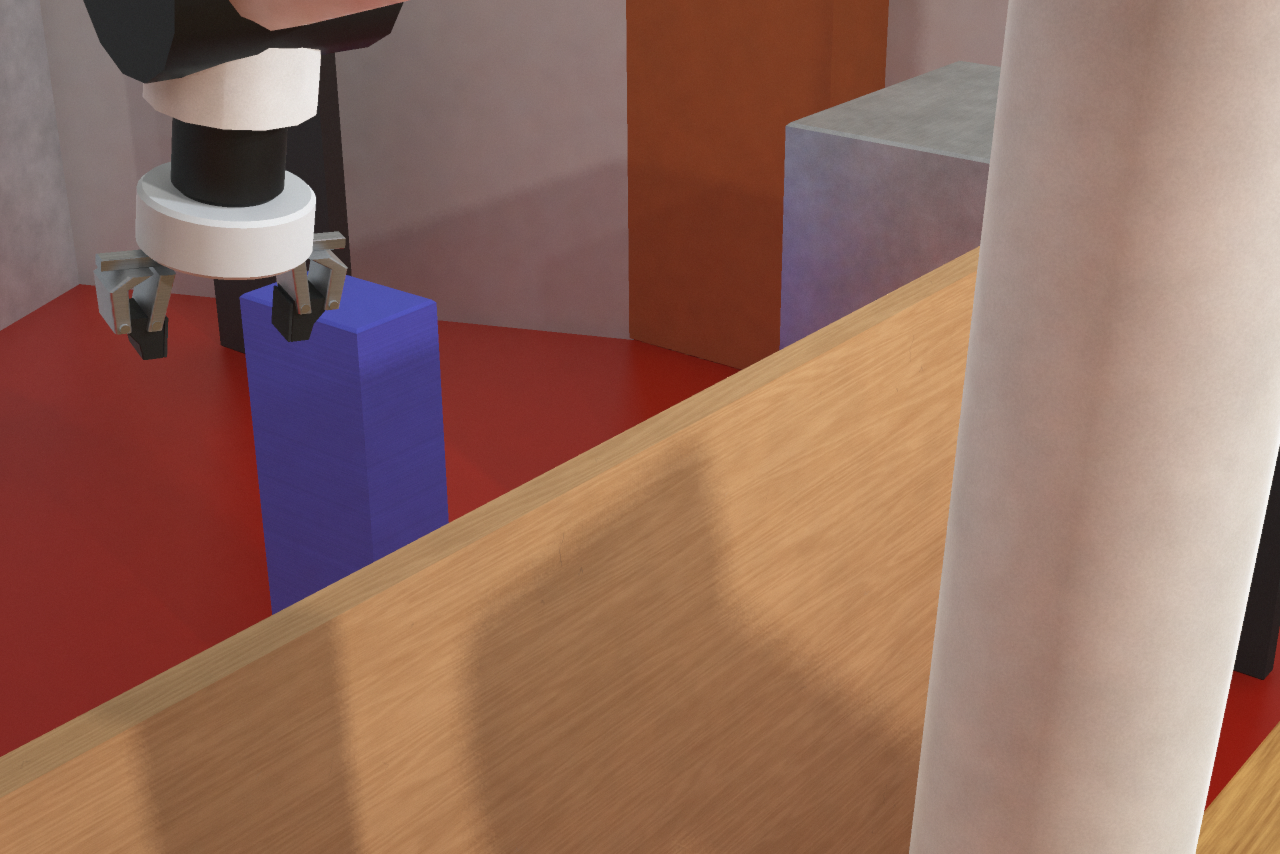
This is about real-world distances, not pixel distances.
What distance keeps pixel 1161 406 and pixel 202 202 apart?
530 millimetres

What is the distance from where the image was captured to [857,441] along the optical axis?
97.8 cm

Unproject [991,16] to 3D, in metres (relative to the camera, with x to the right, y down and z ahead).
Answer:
(0.620, -0.724, 3.193)

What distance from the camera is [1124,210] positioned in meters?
0.396

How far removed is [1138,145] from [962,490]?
0.108 m

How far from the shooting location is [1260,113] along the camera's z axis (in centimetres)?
38.4

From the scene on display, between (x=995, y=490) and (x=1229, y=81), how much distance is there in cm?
11.6

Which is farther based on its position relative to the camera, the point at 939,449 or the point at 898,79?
the point at 898,79

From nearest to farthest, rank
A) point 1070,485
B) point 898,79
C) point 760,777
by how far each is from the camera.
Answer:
point 1070,485
point 760,777
point 898,79

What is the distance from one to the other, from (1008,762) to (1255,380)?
0.393ft

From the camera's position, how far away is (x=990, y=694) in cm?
46.4

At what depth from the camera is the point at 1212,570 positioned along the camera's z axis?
0.437m

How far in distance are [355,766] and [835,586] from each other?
1.190ft

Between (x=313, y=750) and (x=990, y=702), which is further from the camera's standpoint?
(x=313, y=750)

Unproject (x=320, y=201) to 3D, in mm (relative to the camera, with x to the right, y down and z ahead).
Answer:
(-580, -409, 3287)

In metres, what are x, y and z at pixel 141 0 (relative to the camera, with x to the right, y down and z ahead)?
(-0.208, -0.178, 0.754)

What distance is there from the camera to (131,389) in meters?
3.426

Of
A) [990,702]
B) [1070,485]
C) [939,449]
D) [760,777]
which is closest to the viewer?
[1070,485]

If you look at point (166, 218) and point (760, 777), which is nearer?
point (166, 218)

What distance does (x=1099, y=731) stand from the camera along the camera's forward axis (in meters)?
0.454

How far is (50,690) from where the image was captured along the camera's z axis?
2.465m

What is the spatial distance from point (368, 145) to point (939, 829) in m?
3.274

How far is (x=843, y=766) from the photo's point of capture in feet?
3.493
